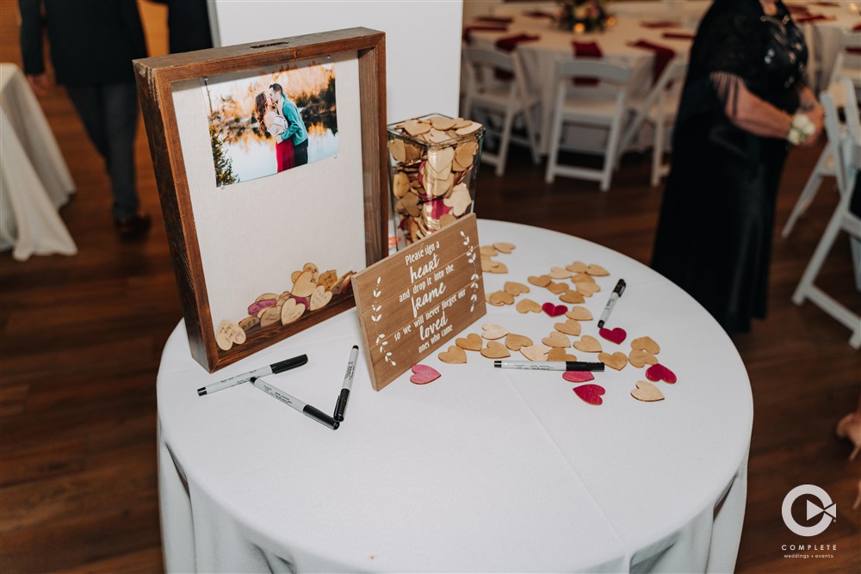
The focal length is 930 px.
please estimate depth for the wooden sign with white lettering
I need it in centimetres. About 116.4 centimeters
how far apart the engagement photo of couple at (271, 121) and point (312, 122)
I need it in centimetres. About 6.4 centimeters
What's farther from the viewpoint: the glass jar filled with hearts or the wooden shadowbox frame at (178, 175)? The glass jar filled with hearts
What's the distance from my viewpoint to the engagement photo of couple, in centimetres? About 110.2 centimeters
Distance of the black marker lying on table at (549, 365) from camera < 200 centimeters? (yes/no) Yes
How far off is point (447, 309) from whoever took this picture, in centimetres? About 121.7 centimeters
What's the range from the camera to point (533, 363), in centimetres? About 117.7 centimeters
